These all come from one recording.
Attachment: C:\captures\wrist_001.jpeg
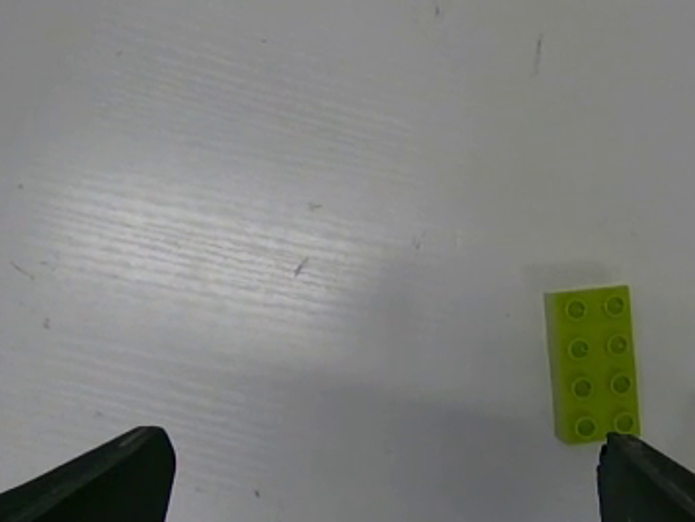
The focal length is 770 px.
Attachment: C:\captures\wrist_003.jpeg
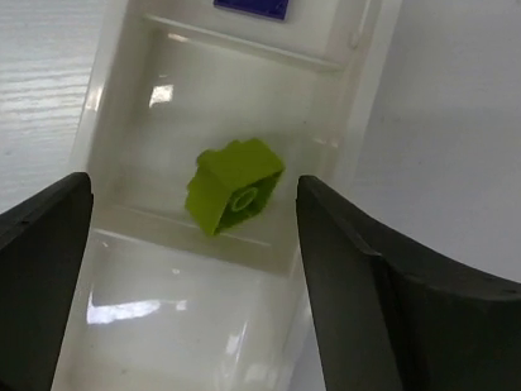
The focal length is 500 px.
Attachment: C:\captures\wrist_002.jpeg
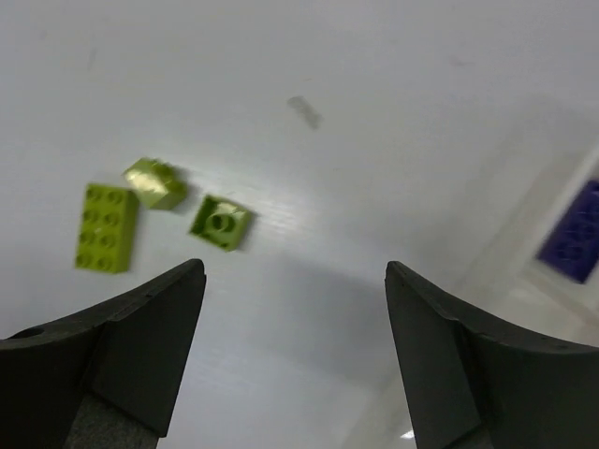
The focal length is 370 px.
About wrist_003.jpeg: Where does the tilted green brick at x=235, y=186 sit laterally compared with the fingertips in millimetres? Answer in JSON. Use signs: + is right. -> {"right_mm": 15}
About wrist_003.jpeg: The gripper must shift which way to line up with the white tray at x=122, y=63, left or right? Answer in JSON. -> {"result": "left"}
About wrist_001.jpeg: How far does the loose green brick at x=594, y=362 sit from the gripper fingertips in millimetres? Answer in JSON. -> {"result_mm": 186}
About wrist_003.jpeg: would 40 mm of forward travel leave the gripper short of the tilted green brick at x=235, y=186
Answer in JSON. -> {"result": false}
